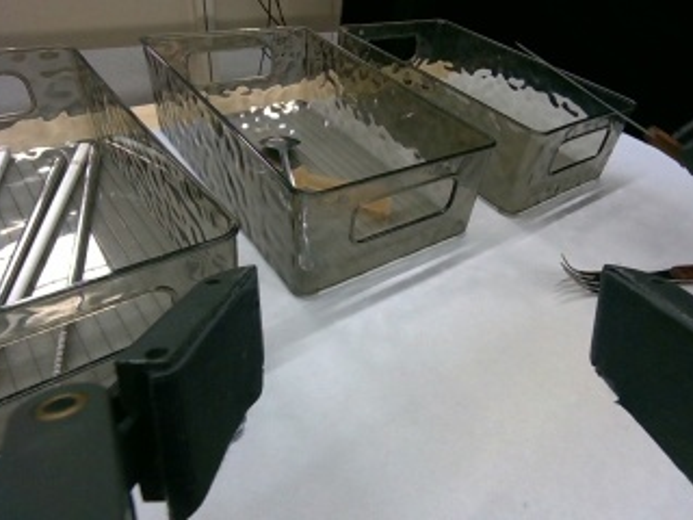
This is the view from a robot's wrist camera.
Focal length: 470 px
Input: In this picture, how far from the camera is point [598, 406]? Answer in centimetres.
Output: Estimated at 24.5 cm.
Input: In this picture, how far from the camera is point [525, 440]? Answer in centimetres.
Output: Estimated at 22.8 cm.
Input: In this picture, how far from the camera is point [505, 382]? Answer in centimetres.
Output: Estimated at 25.5 cm.
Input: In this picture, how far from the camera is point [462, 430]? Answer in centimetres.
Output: Estimated at 23.1 cm.
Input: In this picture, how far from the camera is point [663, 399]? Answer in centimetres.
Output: Estimated at 7.4 cm.
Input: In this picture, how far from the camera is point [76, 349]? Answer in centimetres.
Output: Estimated at 25.0 cm.
